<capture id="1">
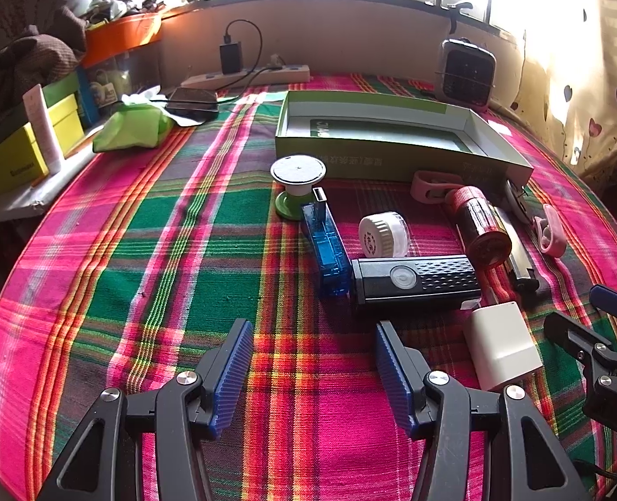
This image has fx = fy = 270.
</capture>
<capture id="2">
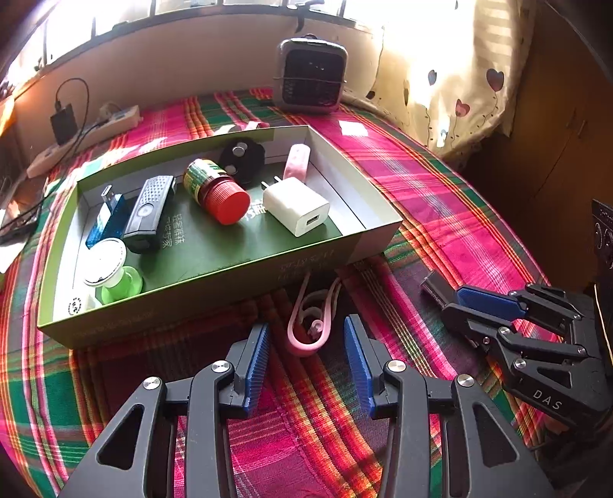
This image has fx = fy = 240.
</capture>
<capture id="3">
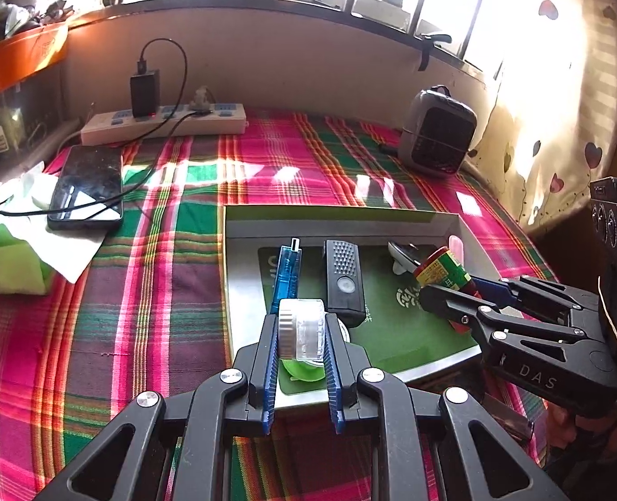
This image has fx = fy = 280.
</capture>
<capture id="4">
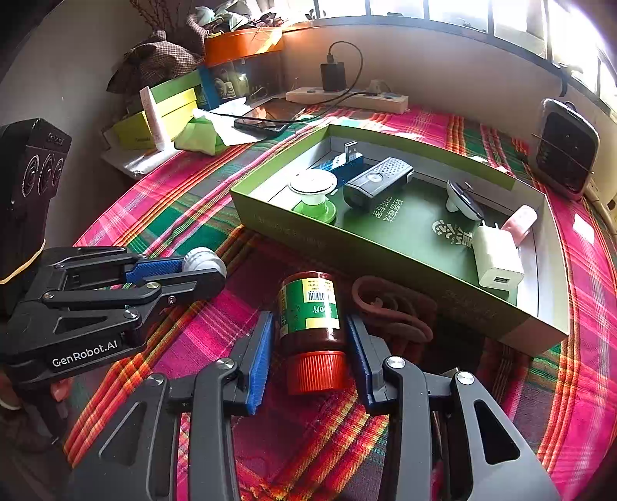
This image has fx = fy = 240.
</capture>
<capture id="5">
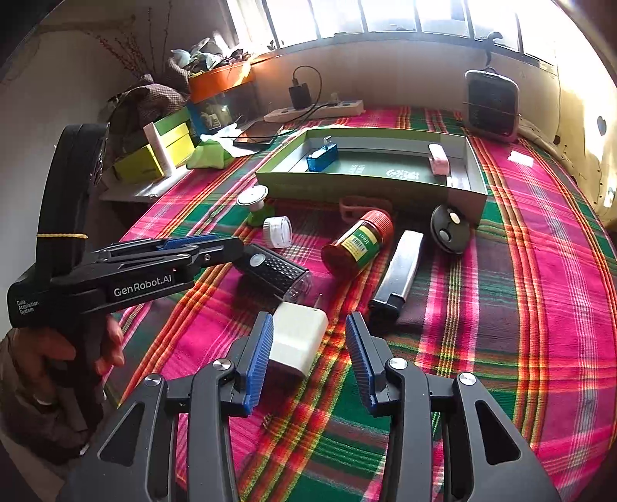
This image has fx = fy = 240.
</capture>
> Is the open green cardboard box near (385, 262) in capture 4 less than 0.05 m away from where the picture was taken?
nope
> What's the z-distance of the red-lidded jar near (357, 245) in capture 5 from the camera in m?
0.156 m
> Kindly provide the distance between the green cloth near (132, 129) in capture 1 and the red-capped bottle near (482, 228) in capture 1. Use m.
0.347 m
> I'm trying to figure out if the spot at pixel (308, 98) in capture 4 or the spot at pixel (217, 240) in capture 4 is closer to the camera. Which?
the spot at pixel (217, 240) in capture 4
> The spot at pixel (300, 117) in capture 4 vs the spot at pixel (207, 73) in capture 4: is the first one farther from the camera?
nope
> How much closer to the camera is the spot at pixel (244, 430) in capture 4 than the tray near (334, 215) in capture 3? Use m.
0.135 m
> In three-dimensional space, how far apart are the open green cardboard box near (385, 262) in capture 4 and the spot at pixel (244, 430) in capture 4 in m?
0.114 m
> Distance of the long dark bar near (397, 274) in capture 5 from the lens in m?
0.156 m
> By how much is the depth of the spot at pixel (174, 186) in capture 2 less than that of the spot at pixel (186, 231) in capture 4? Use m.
0.033 m
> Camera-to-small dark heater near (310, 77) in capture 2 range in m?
0.287 m
